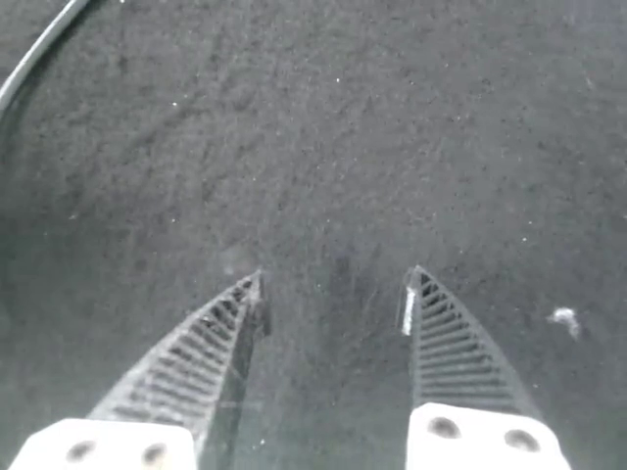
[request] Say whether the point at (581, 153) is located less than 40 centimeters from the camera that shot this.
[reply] Yep
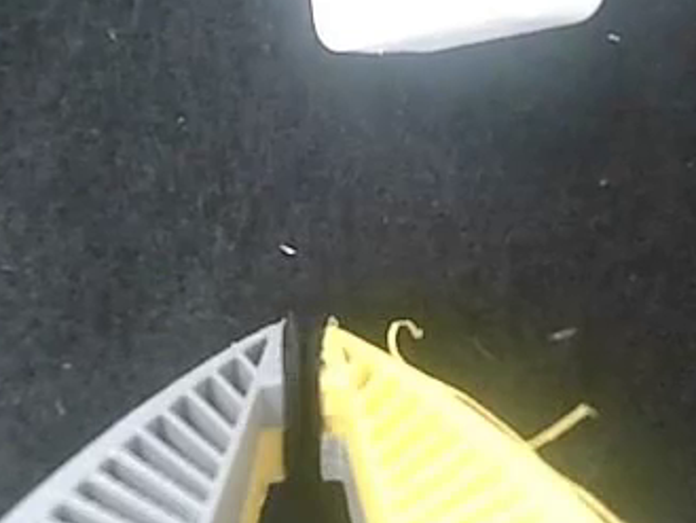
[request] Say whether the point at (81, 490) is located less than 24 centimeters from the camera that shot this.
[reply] Yep
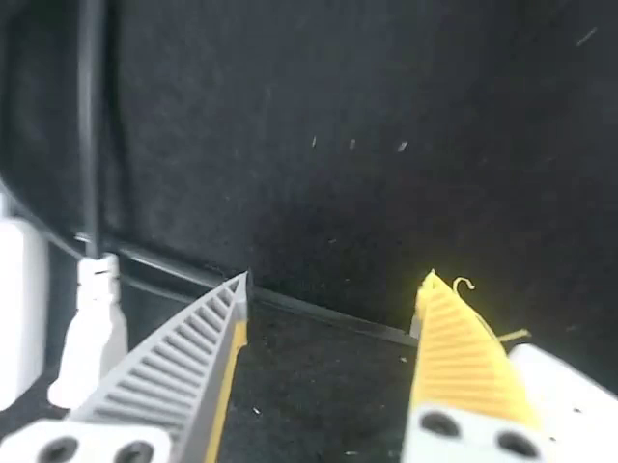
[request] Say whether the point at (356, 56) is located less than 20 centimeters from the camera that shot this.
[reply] Yep
